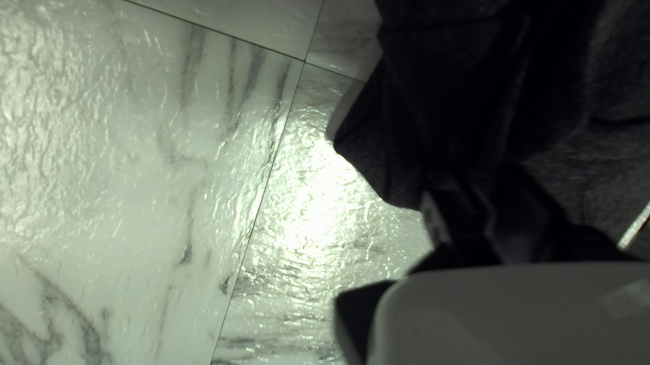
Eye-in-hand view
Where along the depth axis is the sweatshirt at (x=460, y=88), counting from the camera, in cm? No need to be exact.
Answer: 14 centimeters
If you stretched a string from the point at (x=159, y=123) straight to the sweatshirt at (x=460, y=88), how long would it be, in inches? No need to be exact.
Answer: 5 inches
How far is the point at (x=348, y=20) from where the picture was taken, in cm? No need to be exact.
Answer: 16 centimeters
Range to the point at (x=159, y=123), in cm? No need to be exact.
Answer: 15 centimeters
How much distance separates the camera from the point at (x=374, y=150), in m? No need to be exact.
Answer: 0.17 meters
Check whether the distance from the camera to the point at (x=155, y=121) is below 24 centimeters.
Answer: Yep
